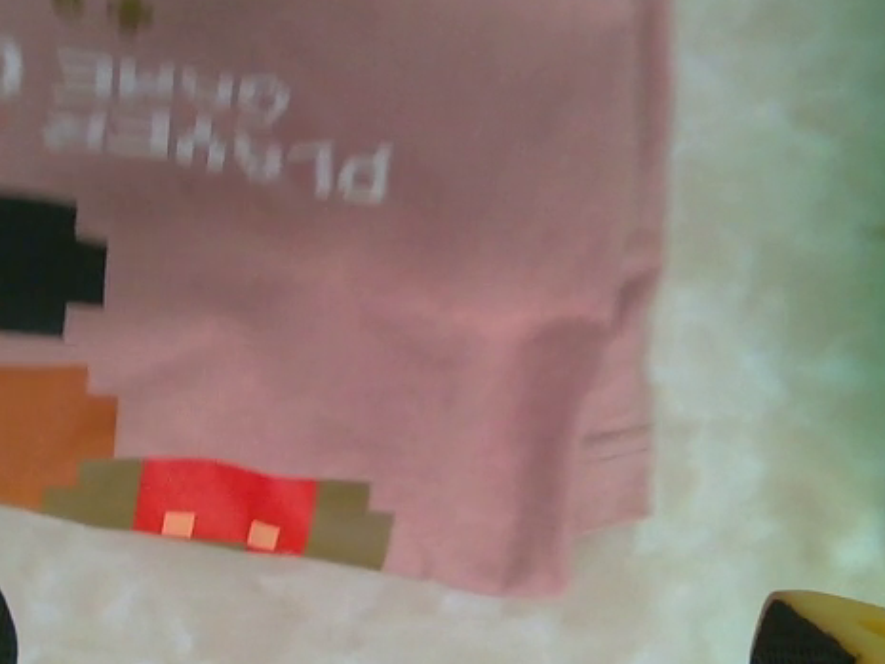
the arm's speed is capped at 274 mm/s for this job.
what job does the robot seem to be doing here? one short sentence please it looks like it's handling or folding a piece of clothing laid out flat.
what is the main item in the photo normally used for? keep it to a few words wearing as clothing
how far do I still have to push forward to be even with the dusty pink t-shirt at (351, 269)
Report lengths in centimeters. 10.9
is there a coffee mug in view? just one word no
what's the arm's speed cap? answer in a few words 274 mm/s
